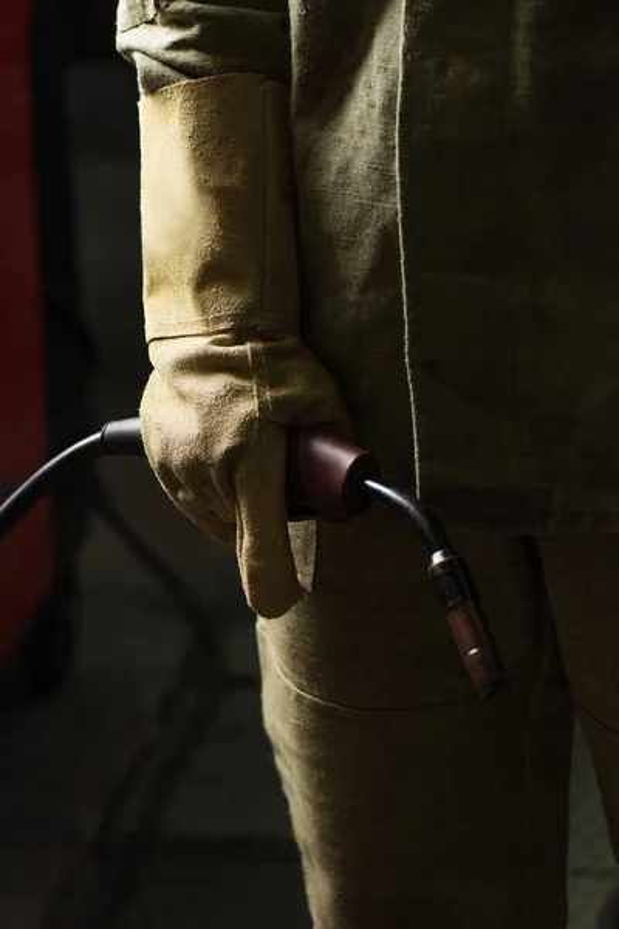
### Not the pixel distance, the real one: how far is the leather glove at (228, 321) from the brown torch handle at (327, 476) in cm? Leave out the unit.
11.5

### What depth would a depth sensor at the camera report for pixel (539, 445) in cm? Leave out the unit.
108.4

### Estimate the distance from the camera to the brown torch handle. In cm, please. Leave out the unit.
107.0

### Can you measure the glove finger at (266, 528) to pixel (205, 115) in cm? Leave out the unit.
24.6

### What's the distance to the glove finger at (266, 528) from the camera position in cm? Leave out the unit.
110.0

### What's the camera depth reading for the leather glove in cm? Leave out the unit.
111.3

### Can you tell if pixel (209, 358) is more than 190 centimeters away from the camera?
nope

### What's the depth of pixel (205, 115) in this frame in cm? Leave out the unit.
111.9

